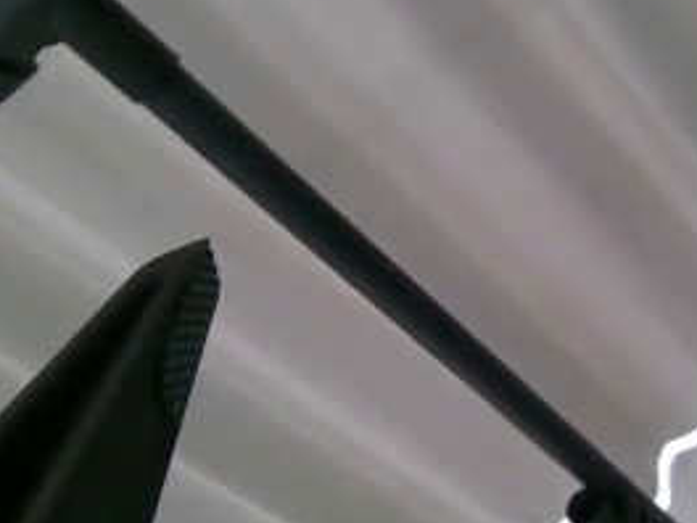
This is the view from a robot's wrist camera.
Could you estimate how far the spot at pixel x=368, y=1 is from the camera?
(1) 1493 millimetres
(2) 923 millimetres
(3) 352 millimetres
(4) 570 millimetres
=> (2) 923 millimetres
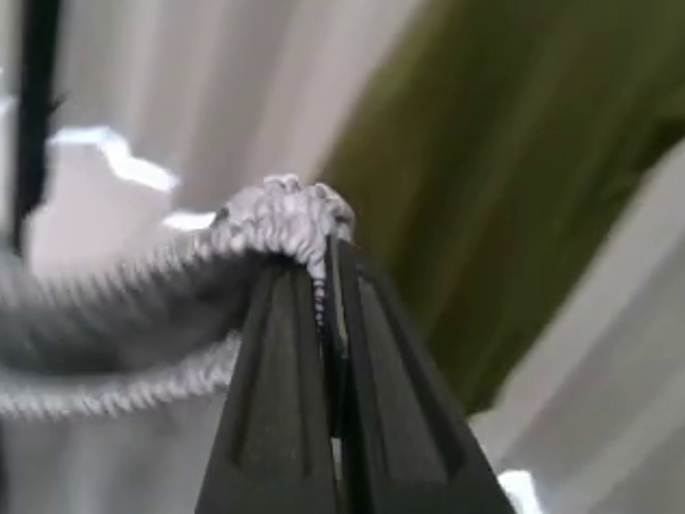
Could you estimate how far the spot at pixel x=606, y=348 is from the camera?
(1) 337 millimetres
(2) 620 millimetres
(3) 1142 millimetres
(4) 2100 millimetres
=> (3) 1142 millimetres
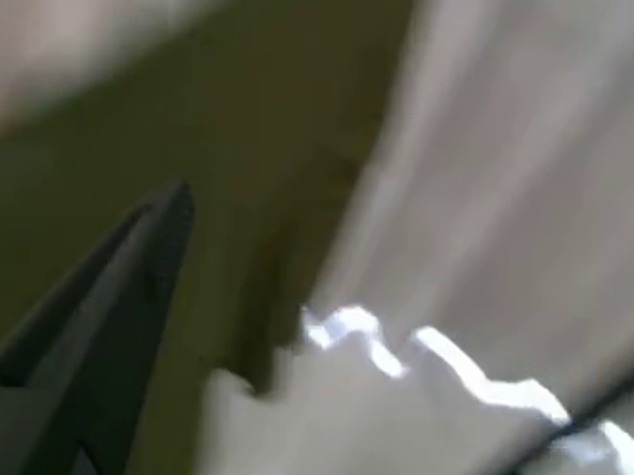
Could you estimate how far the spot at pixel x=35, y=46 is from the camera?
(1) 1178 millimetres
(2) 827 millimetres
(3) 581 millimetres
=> (1) 1178 millimetres
